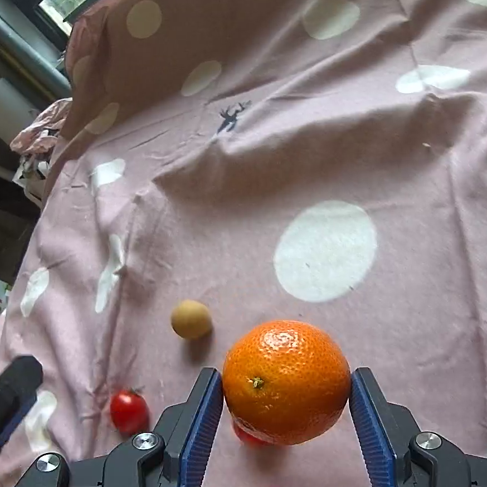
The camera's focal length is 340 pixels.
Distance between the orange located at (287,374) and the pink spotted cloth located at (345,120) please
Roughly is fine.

The Euclidean distance from the orange located at (287,374) to the pink spotted cloth located at (345,120) measures 189 millimetres.

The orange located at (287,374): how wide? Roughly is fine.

Width-wise, the orange located at (287,374) comes in at 42 millimetres.

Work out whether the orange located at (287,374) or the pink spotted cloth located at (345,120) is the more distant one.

Of the orange located at (287,374) and the pink spotted cloth located at (345,120), the more distant from the viewpoint is the pink spotted cloth.

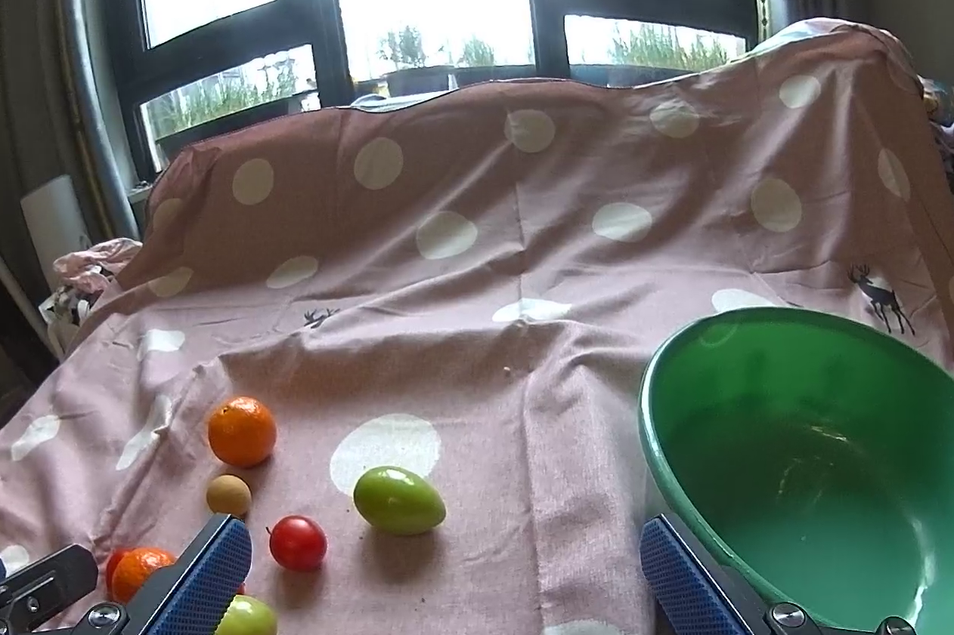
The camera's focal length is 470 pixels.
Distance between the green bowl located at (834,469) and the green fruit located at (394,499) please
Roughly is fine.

The Euclidean distance from the green bowl located at (834,469) to the green fruit located at (394,499) measures 250 millimetres.

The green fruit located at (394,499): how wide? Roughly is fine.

Width-wise, the green fruit located at (394,499) comes in at 43 millimetres.

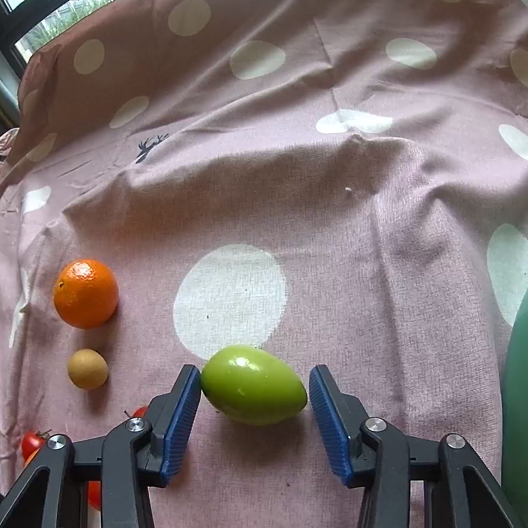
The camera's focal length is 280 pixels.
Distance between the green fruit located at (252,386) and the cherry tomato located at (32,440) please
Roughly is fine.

The Euclidean distance from the green fruit located at (252,386) to the cherry tomato located at (32,440) measures 162 millimetres.

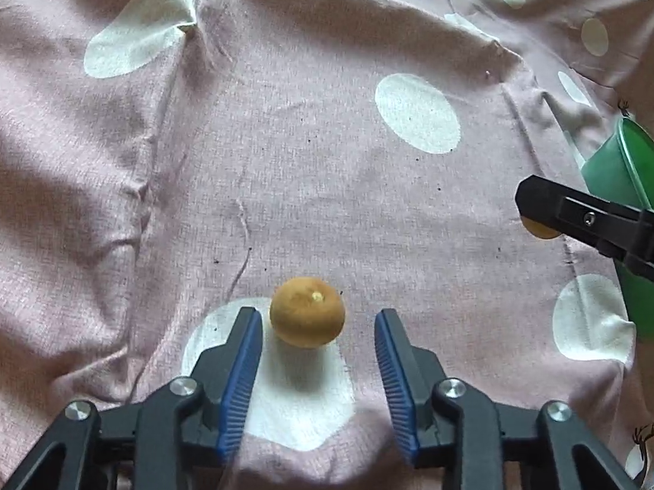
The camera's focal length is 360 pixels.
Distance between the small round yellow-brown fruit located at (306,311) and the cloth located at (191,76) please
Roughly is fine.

The Euclidean distance from the small round yellow-brown fruit located at (306,311) to the cloth located at (191,76) measures 125 millimetres.

